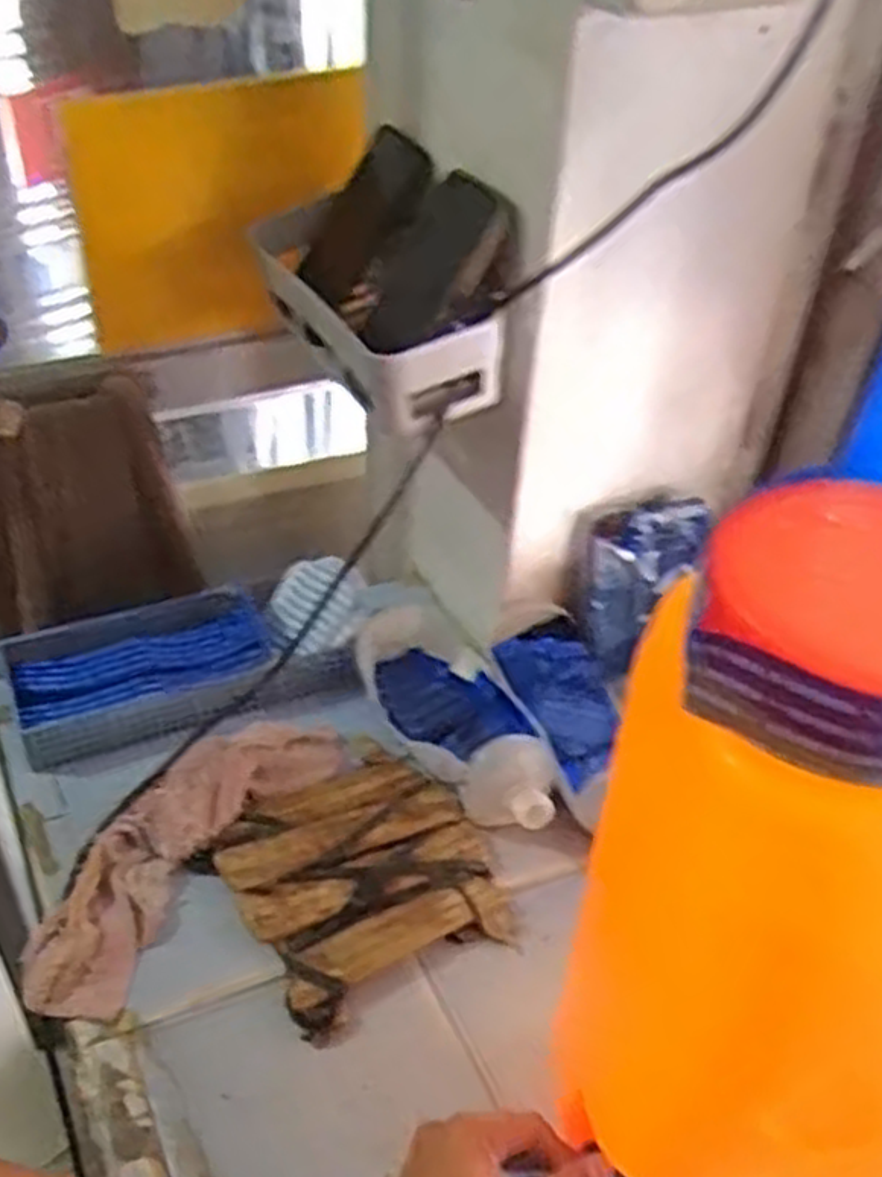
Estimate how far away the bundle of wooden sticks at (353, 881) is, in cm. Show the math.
Edges: (256, 939), (474, 823)
Real size ≈ 18.2 cm
Apparent size = √((474 − 256)² + (939 − 823)²) = 247 px
Focal length ≈ 1080 px
Distance = focal length × real size / apparent size = 1080 × 18.2 / 247 = 79.6 cm
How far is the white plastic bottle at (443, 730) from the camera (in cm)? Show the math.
Edges: (373, 612), (539, 830)
Real size ≈ 22.3 cm
Apparent size = √((539 − 373)² + (830 − 612)²) = 274 px
Distance = focal length × real size / apparent size = 1080 × 22.3 / 274 = 87.9 cm
